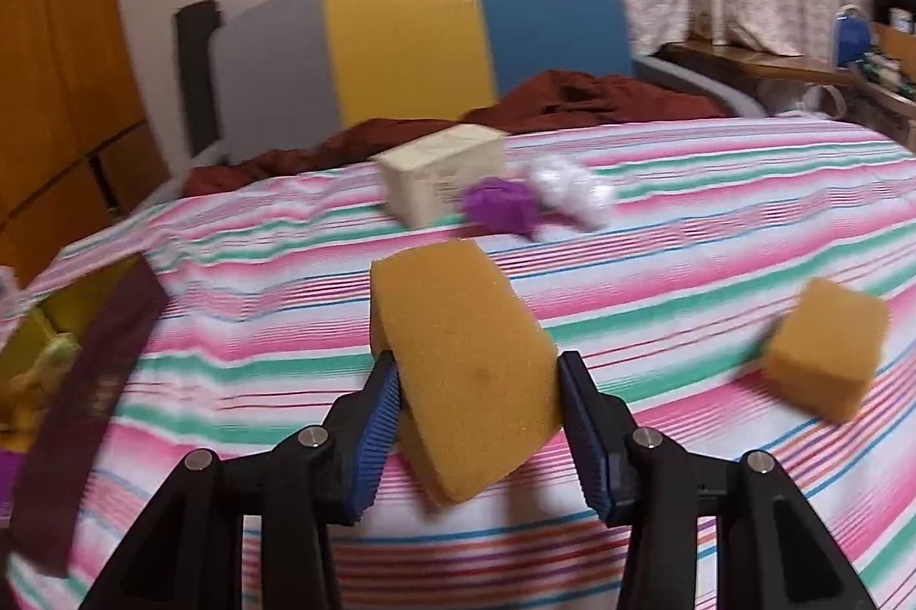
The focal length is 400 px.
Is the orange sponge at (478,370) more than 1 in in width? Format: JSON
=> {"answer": true}
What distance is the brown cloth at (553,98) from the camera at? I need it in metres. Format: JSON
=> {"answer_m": 0.585}
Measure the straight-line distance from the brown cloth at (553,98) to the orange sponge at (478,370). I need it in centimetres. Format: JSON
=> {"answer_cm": 56.4}
